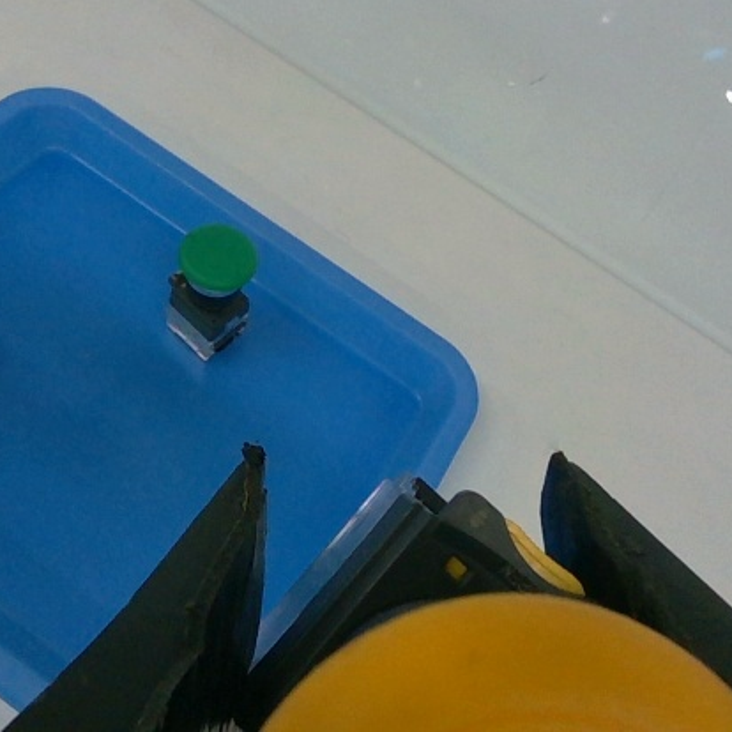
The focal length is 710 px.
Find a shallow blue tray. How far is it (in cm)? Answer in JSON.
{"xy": [2, 510], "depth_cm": 32.0}
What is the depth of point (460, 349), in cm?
44.0
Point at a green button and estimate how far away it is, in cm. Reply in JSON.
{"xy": [214, 255], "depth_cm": 33.3}
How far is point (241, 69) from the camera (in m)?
0.520
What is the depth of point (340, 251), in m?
0.455
